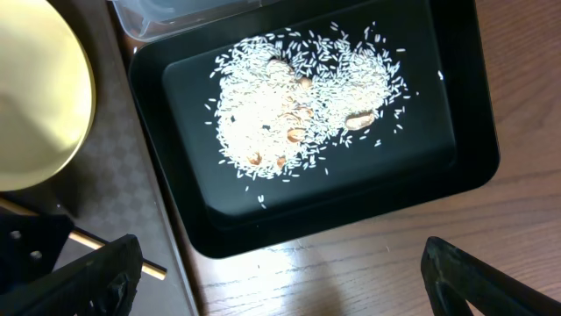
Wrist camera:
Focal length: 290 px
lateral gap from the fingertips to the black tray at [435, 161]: 15.1 centimeters to the right
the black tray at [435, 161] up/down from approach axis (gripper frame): 4.6 centimeters down
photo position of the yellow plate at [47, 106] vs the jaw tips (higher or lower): higher
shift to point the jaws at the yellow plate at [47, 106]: 21.5 centimeters to the left and 0.5 centimeters up
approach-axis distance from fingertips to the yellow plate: 18.3 centimeters
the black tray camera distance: 27.3 centimeters
